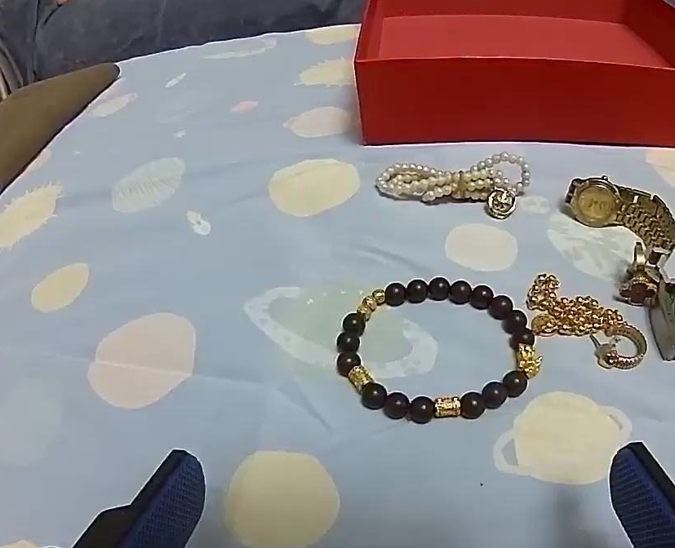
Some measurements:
**Question:** Estimate depth: the spot at pixel x=614, y=73.
**Answer:** Depth: 214 millimeters.

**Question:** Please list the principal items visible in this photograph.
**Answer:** Dark bead bracelet, pearl-like bead strand, gold-coloured watch, gold-coloured chain, hoop-shaped piece, red box, patterned cloth.

**Question:** What's the z-distance of the spot at pixel x=382, y=319 from the camera?
**Answer:** Around 183 millimeters.

**Question:** Estimate the camera's range to the point at pixel x=1, y=149.
**Answer:** Depth: 338 millimeters.

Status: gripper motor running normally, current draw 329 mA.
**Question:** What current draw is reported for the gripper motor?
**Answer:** The reported current draw is 329 mA.

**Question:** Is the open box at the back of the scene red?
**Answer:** Yes, it is red.

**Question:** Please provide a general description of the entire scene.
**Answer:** Several pieces of jewellery, including a dark beaded bracelet, a strand of pearl-like beads and a gold-coloured watch, are laid out on a light blue cloth printed with planets and other shapes. A red box stands behind them, and two dark gripper fingers are visible at the bottom edge of the image.

**Question:** Where along the depth axis is the light blue planet-print cloth at pixel x=82, y=385, counting from the camera?
**Answer:** I'd say 181 millimeters.

